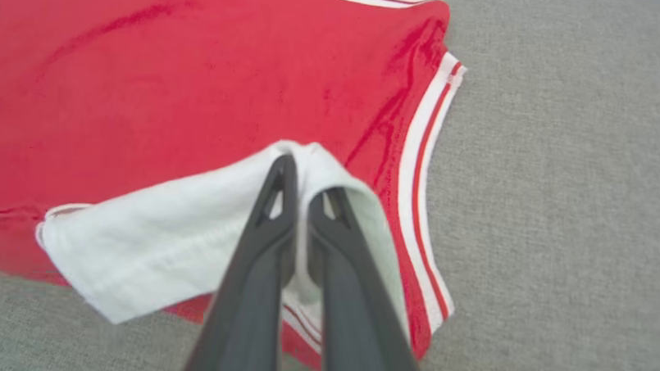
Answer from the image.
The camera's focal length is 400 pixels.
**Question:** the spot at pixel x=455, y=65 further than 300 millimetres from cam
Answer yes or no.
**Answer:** No.

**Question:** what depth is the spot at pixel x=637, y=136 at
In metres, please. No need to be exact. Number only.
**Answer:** 0.23

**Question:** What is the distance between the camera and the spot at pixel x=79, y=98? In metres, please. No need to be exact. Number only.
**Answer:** 0.24

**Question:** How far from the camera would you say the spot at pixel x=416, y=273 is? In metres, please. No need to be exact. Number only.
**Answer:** 0.19

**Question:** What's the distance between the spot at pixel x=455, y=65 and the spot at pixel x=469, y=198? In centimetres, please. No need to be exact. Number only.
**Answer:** 9

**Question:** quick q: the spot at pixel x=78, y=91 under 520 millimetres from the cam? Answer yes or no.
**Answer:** Yes.

